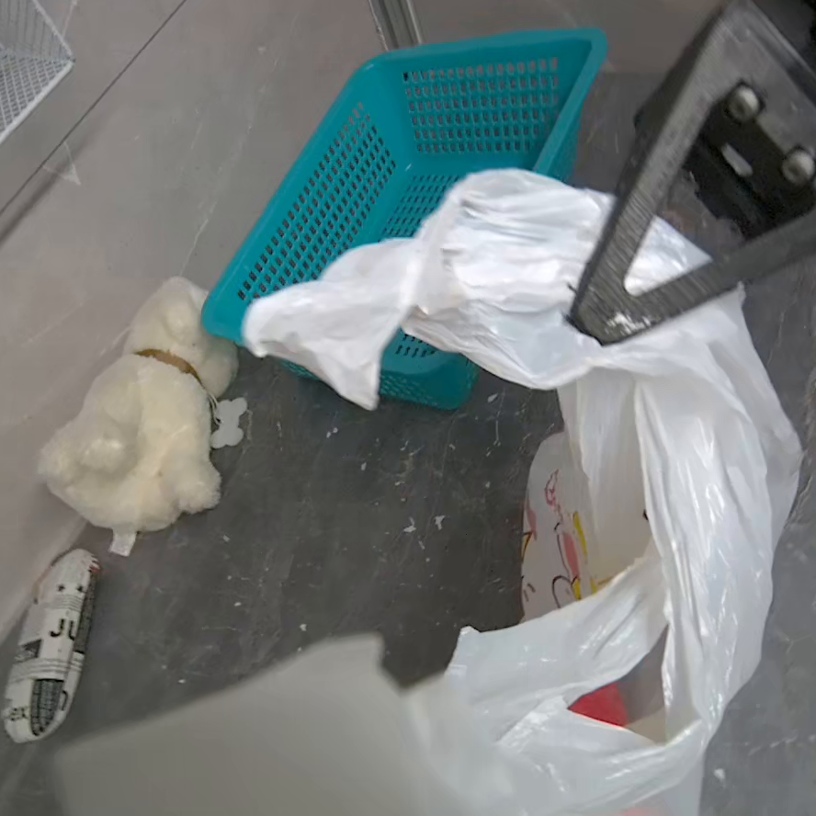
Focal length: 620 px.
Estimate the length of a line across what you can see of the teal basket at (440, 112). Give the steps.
True size ≈ 33.9 cm
Opposite edges: (253, 228), (605, 50)
Size in the image = √((605 - 253)² + (228 - 50)²) = 394 px
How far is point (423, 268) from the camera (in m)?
0.154
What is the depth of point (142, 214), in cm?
64.5
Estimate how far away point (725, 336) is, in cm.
18.3
